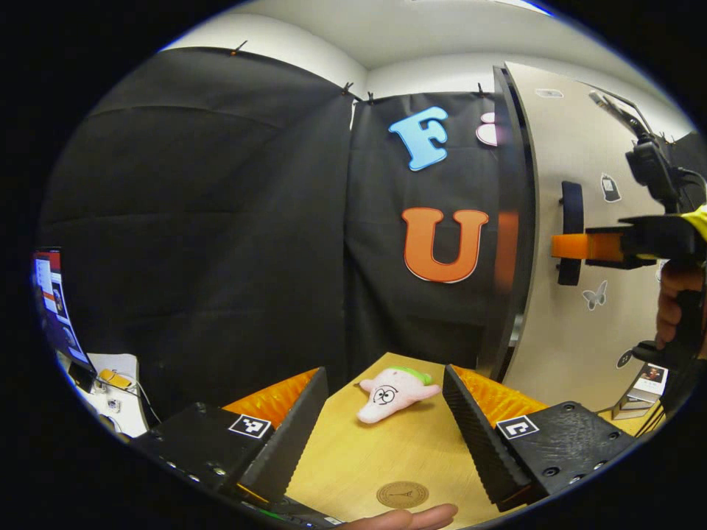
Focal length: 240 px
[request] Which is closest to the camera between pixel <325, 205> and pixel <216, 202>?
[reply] pixel <216, 202>
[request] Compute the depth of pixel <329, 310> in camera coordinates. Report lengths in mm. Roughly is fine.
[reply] 868
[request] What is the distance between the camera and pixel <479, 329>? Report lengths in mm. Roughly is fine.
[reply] 726
